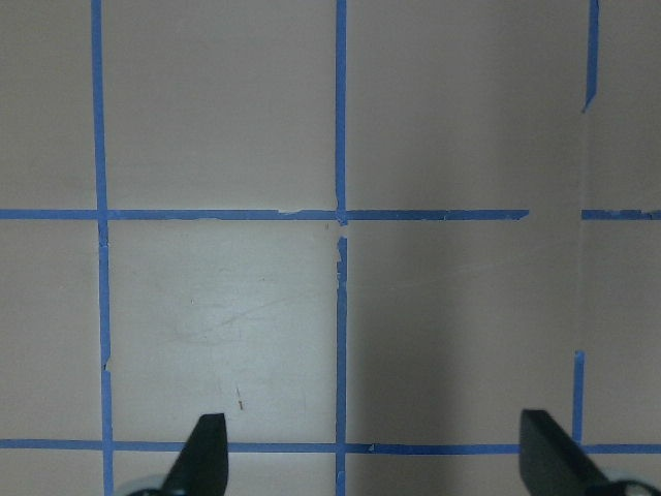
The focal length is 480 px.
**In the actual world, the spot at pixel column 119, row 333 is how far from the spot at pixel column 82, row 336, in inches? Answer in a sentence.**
The spot at pixel column 119, row 333 and the spot at pixel column 82, row 336 are 1.5 inches apart.

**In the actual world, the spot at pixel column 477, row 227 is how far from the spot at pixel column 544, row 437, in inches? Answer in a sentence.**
The spot at pixel column 477, row 227 and the spot at pixel column 544, row 437 are 14.4 inches apart.

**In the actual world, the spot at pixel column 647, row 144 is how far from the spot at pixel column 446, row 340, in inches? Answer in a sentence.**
The spot at pixel column 647, row 144 and the spot at pixel column 446, row 340 are 10.6 inches apart.

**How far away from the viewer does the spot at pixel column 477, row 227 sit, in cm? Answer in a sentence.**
From the viewpoint of this photo, the spot at pixel column 477, row 227 is 47.5 centimeters away.

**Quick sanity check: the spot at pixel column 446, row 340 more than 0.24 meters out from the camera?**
yes

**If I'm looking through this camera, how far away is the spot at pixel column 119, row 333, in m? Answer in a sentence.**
In camera coordinates, the spot at pixel column 119, row 333 has a depth of 0.494 meters.

